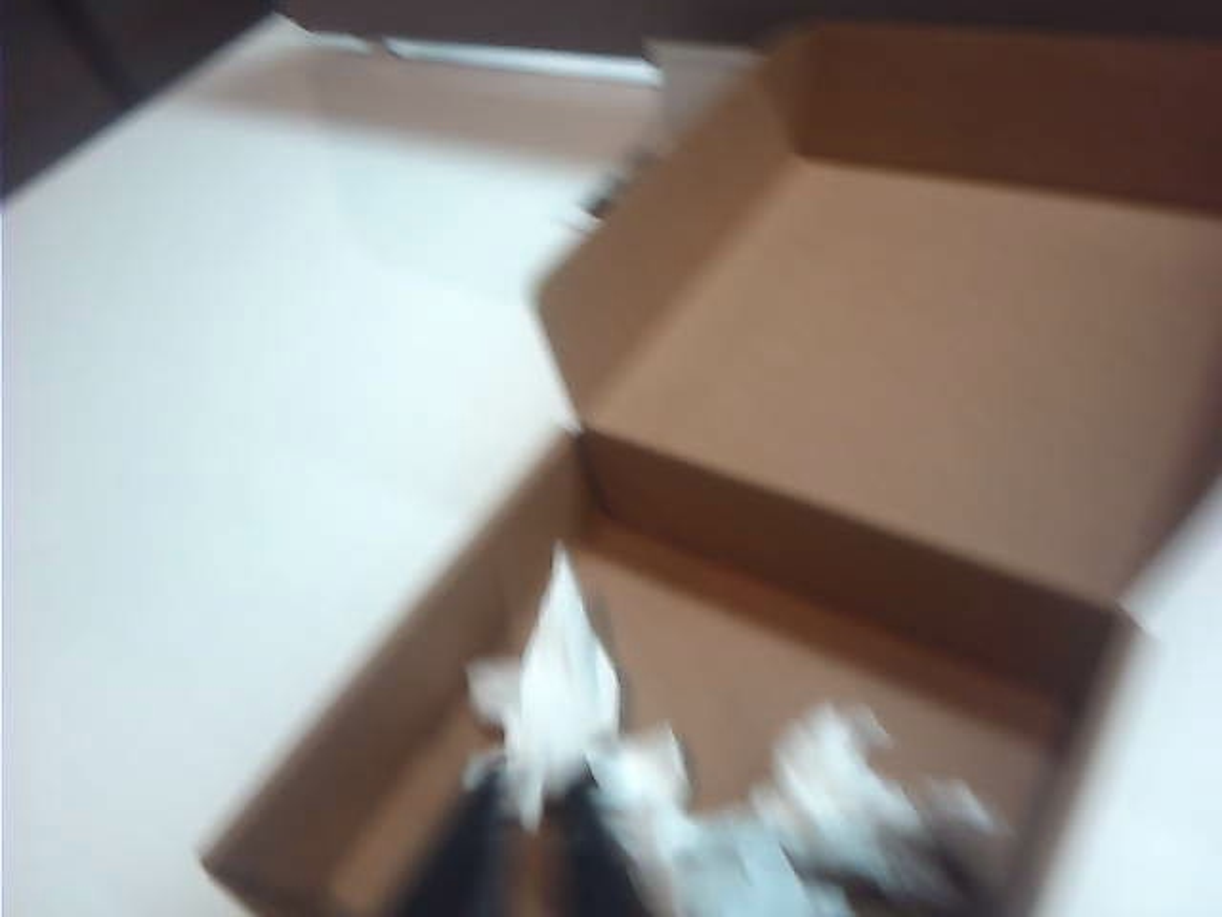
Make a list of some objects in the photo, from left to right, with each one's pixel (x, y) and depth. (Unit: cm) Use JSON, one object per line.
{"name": "crumpled white tissue", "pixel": [552, 705], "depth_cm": 28.9}
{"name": "crumpled white tissue", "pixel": [831, 812], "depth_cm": 25.1}
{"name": "brown cardboard box", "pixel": [888, 383], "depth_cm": 30.5}

